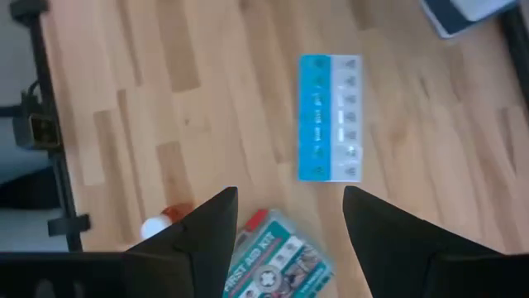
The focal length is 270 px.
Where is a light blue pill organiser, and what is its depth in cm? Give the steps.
Location: (328, 116)
Opposite edges: (330, 55), (330, 181)
Span in the image = 181 - 55 = 126 px
True span ~ 18.4 cm
Distance = focal length * true span / span in the image = 270 * 18.4 / 126 = 39.4 cm
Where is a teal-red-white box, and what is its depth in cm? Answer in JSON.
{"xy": [277, 258], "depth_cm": 35.7}
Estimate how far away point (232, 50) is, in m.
0.43
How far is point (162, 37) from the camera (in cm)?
43.2
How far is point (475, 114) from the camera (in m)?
0.42
